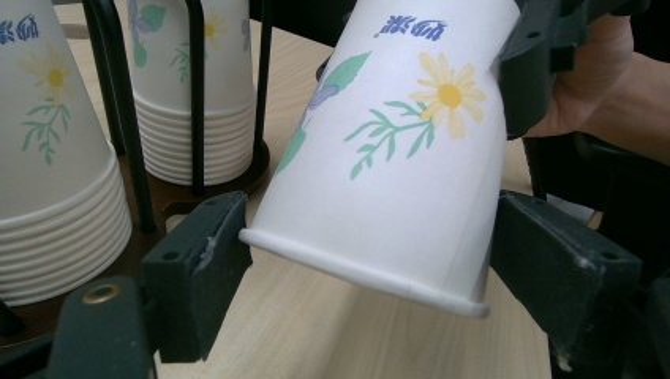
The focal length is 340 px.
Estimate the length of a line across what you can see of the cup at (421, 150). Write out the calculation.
Real span: about 5.1 cm
Edge pixels: (292, 137), (501, 159)
Apparent span = sqrt((501 - 292)^2 + (159 - 137)^2) = 210 px
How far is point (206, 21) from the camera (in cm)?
16.2
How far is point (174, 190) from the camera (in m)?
0.21
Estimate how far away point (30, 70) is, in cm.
10.4
